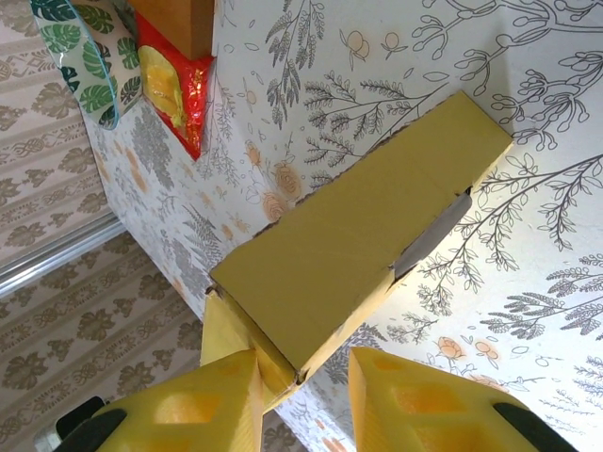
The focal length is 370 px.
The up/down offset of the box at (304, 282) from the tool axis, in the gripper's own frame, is 2.1 centimeters up.
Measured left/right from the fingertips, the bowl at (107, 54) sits 14.5 centimeters left.
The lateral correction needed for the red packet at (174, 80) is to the left.
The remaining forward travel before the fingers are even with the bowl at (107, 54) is 23.1 centimeters.
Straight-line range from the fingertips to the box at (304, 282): 2.2 centimeters.
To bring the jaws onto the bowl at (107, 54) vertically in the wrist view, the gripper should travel 7.3 centimeters up.
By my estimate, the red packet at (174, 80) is 28.3 centimeters from the camera.
